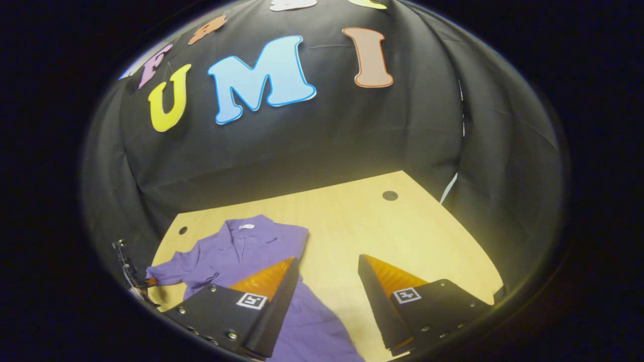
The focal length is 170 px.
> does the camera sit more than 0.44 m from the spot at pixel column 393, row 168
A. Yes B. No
A. Yes
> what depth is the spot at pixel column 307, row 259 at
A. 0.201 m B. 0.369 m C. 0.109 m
B. 0.369 m
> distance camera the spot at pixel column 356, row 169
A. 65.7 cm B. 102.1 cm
A. 65.7 cm
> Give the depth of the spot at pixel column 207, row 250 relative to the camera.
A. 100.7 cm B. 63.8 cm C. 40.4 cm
C. 40.4 cm
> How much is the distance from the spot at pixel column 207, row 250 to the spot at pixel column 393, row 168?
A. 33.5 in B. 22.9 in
A. 33.5 in
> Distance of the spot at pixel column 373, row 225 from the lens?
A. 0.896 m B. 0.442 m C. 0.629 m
B. 0.442 m
